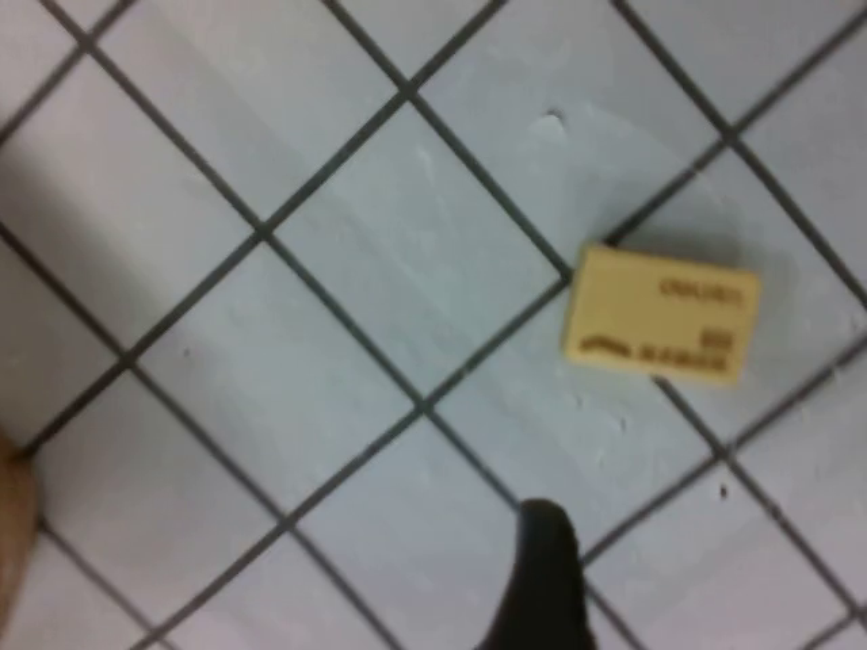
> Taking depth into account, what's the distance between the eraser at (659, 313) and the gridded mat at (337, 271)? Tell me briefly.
Best guess: 6.9 centimeters.
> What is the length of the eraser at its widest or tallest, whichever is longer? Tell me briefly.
3.9 centimeters, roughly.
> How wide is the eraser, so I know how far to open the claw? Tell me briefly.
2.5 centimeters, roughly.
